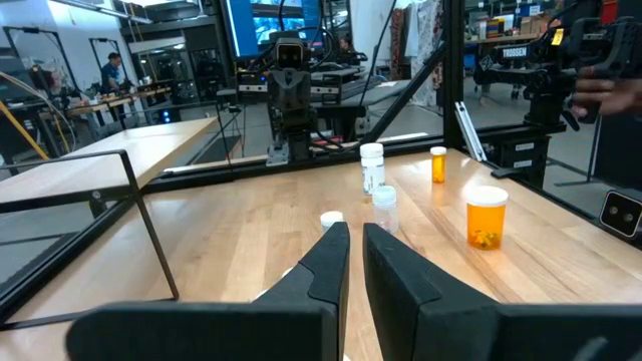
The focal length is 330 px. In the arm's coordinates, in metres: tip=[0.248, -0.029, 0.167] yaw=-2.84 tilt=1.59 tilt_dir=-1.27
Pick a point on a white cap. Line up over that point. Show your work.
White cap: at (485, 196)
Where the gripper would land: below the picture
Gap right in the picture ≈ 0.165 m
Gap up in the picture ≈ 0.254 m
Picture right, in the arm's axes = (cos(yaw), sin(yaw)) = (cos(-2.84), sin(-2.84)) = (-0.955, -0.297)
Picture up, in the arm's axes = (-sin(yaw), cos(yaw)) = (0.297, -0.955)
Move = gap right * picture right + gap up * picture up = 0.165 * (-0.955, -0.297) + 0.254 * (0.297, -0.955) = (-0.082, -0.292) m
Target = tip + move = (0.248, -0.029) + (-0.082, -0.292) = (0.166, -0.321) m
Distance to move = sqrt((-0.082)^2 + (-0.292)^2) = 0.303 m
Lined up before the move (within 0.02 m)? 0.303 >= 0.02, so no
